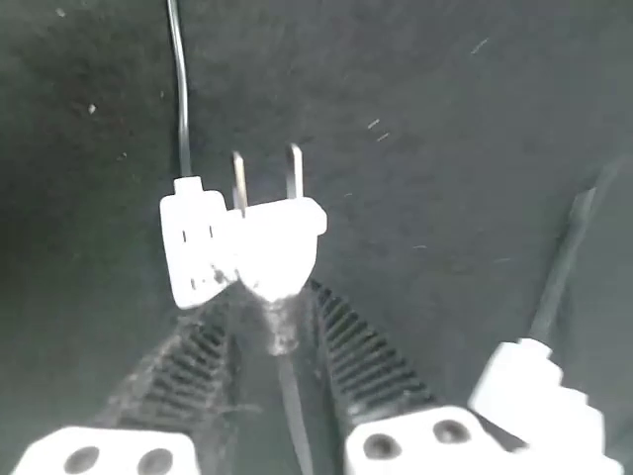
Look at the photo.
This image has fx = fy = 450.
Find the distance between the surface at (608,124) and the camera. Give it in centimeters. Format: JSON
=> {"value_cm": 30.2}
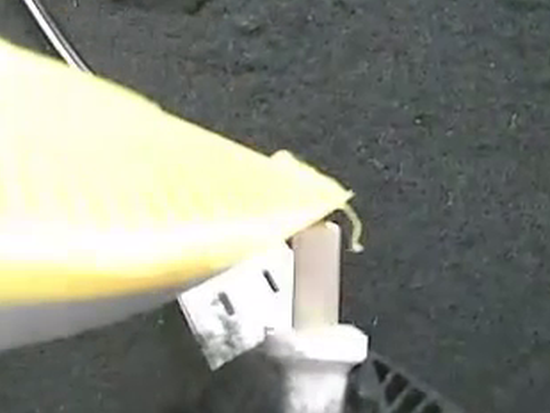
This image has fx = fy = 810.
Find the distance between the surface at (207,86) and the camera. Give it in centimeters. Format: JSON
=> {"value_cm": 22.6}
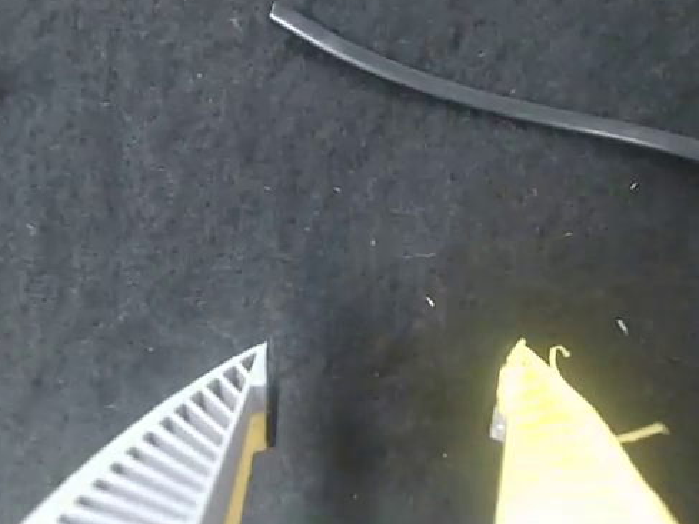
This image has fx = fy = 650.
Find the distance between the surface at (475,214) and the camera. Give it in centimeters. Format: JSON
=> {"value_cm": 14.7}
